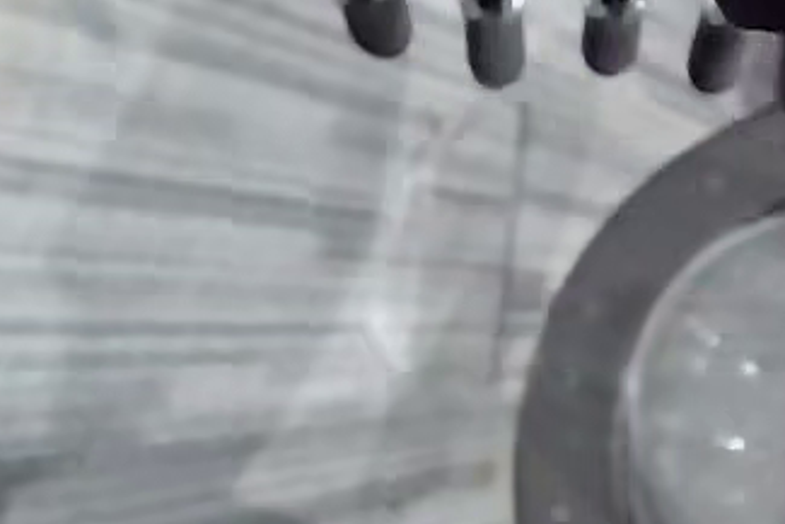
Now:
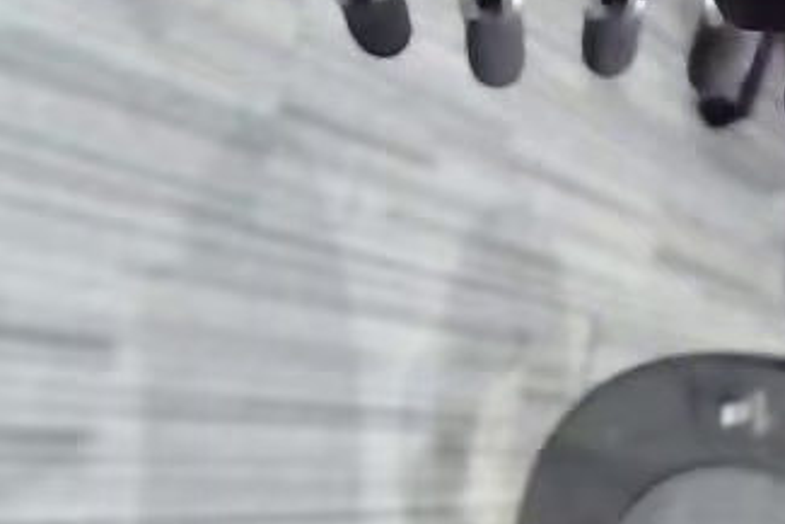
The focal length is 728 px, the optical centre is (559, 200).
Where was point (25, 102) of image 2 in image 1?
out of view
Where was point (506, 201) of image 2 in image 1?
out of view
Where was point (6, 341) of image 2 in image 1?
out of view
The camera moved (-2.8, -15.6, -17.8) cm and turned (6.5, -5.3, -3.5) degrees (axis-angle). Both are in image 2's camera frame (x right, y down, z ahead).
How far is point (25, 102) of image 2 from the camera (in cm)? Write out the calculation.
Match in image 1: out of view, so can't triangulate
Depth by eye ≈ 53.0 cm
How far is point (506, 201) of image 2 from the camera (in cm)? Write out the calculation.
Match in image 1: out of view, so can't triangulate
Depth by eye ≈ 89.4 cm
